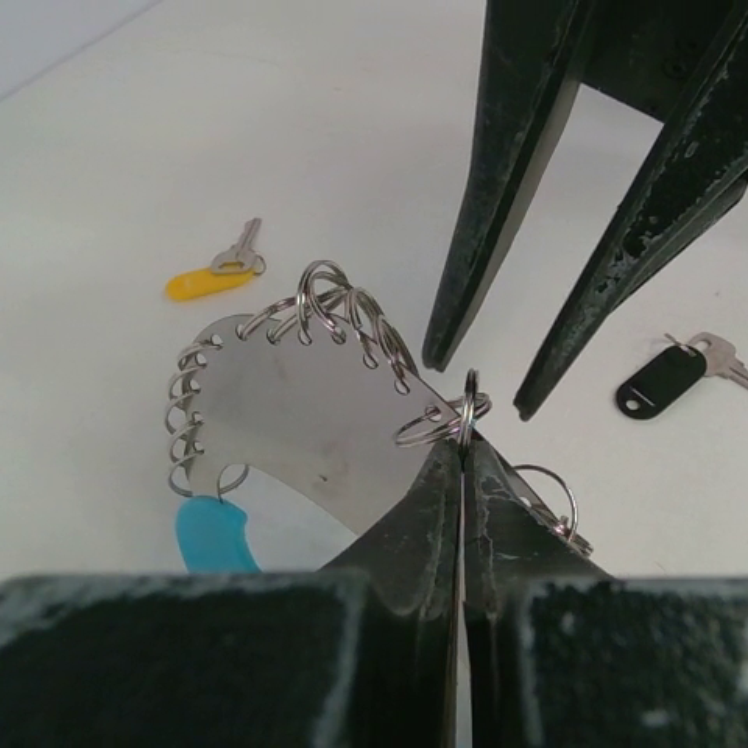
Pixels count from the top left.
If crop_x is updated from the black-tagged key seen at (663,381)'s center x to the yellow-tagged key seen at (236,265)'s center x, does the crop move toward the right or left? Left
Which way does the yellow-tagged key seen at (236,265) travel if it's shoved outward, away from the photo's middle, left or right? Left
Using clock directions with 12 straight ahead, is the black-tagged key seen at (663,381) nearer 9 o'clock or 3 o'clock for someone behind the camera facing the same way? 3 o'clock
